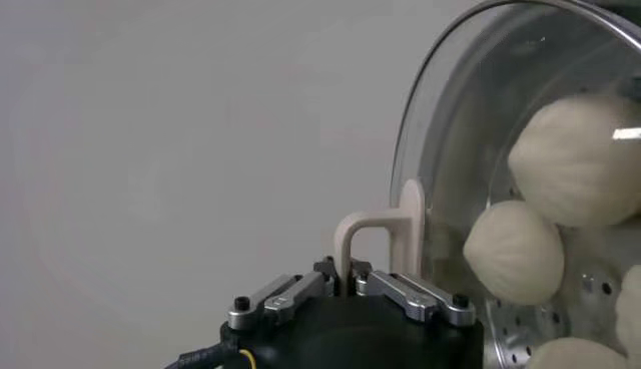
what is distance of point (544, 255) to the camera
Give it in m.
About 0.221 m
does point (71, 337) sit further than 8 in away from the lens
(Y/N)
Y
